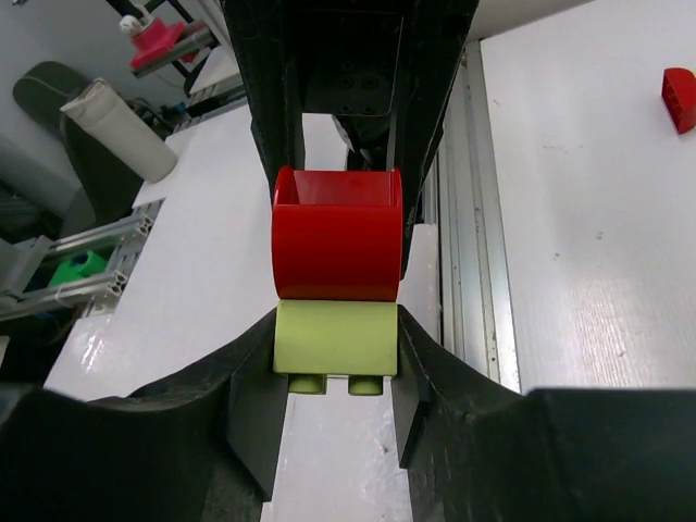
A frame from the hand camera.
Distance from camera: which is greater, the spot at <308, 389> or the spot at <108, 266>? -> the spot at <108, 266>
I need to know which of the spot at <276, 393> and the spot at <500, 81> is farther from the camera. -> the spot at <500, 81>
What's the distance from my viewpoint to the spot at <345, 506>? Answer in centimetres. No need to be exact. -> 35 centimeters
